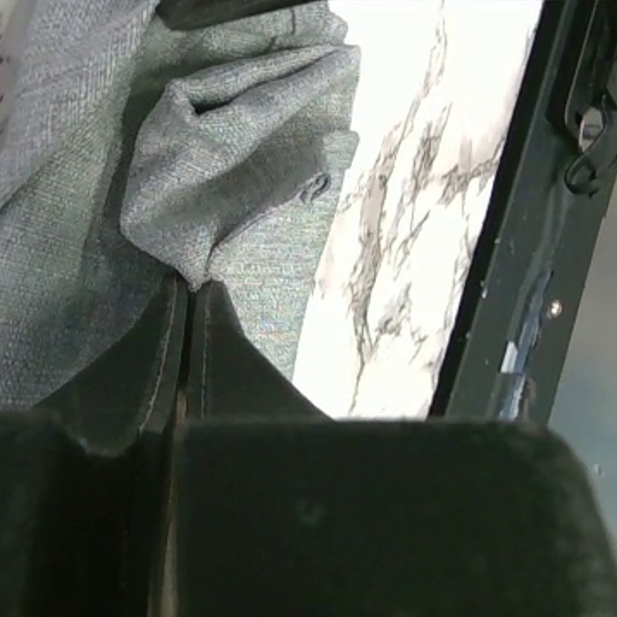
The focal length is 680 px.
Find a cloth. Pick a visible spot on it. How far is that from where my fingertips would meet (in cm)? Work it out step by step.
Where the fingertips would meet: pixel (199, 296), depth ≈ 14.9 cm
Cloth: pixel (233, 109), depth ≈ 13.3 cm
Forward = object depth − fingertip depth = 13.3 − 14.9 = -1.6 cm
Right of the fingertips ≈ 0.7 cm
Down from the fingertips ≈ -3.9 cm
Distance = √(forward² + right² + down²) = √((-1.6)² + 0.7² + (-3.9)²) = 4.3 cm
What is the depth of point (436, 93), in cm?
26.2
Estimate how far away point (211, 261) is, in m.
0.140
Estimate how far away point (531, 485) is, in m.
0.032
